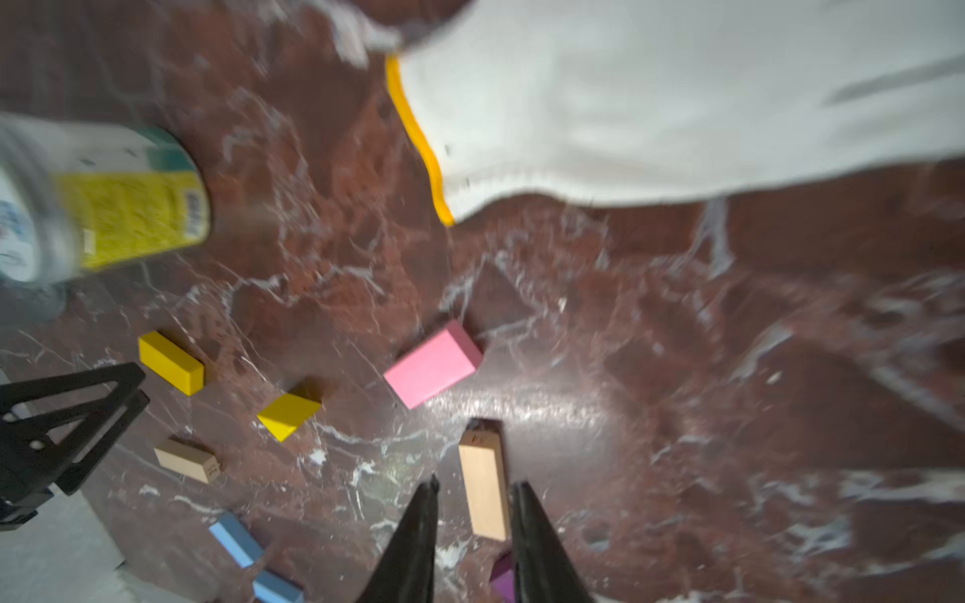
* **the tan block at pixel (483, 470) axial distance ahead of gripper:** 91 millimeters
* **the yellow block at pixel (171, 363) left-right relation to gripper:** left
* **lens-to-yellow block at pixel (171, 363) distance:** 302 millimeters
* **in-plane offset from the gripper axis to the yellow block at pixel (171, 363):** left: 271 millimeters, down: 93 millimeters
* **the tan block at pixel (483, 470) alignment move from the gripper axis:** right: 5 millimeters, down: 104 millimeters
